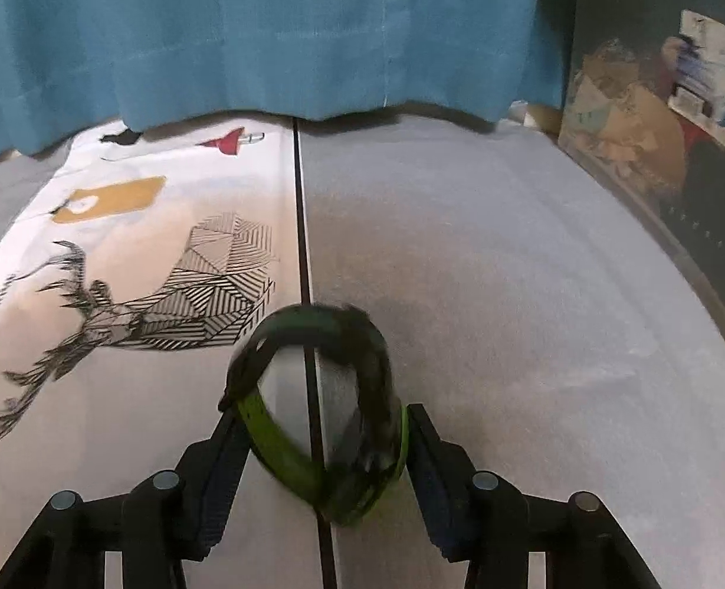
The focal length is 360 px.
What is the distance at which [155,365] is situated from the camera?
0.528ft

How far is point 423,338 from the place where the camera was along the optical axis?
7.42 inches

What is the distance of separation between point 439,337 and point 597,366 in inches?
4.06

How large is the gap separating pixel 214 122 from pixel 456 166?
291 millimetres

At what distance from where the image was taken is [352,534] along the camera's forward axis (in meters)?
0.12

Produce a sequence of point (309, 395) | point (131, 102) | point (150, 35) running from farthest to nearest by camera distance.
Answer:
point (131, 102) → point (150, 35) → point (309, 395)

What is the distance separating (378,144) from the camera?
14.15 inches

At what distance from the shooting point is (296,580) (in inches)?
4.05

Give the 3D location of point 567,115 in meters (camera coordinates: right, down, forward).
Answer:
(0.290, -0.249, 0.406)

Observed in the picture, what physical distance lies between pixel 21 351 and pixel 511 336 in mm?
300

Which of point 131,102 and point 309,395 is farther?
point 131,102

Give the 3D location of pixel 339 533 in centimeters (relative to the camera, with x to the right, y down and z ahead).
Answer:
(-0.7, 9.1, 11.8)

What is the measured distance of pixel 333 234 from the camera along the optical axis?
244 mm

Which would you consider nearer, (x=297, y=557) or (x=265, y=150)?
(x=297, y=557)

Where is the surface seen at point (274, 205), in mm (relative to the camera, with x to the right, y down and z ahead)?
(-66, -68, 266)

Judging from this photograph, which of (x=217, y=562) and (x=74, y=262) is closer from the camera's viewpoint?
(x=217, y=562)

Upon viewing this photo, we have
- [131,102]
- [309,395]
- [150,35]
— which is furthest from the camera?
[131,102]

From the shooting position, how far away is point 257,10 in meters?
0.27

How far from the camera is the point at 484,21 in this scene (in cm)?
30.5

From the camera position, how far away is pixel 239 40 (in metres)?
0.29

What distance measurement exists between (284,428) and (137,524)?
0.10m

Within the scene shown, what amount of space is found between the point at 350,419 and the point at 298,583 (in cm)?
7.2

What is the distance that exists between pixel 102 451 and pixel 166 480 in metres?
0.10
